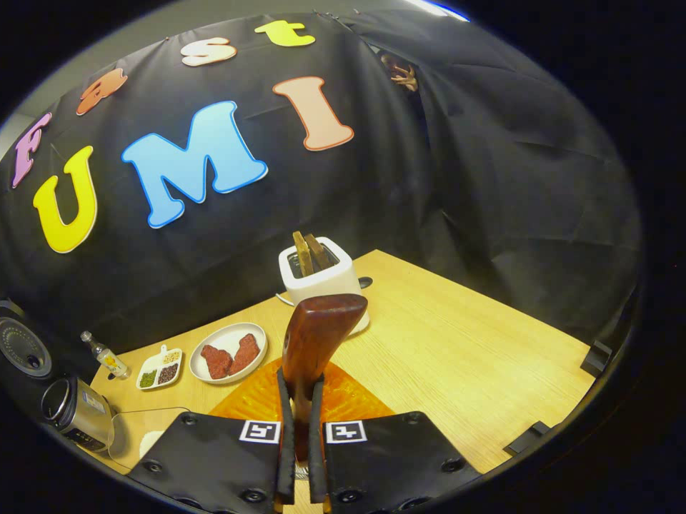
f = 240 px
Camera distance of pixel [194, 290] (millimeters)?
578
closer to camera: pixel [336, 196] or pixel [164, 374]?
pixel [164, 374]
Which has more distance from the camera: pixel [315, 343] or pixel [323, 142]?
pixel [323, 142]
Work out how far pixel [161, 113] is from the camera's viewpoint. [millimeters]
377
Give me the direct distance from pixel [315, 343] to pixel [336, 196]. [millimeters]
656
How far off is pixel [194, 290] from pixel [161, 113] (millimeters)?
661
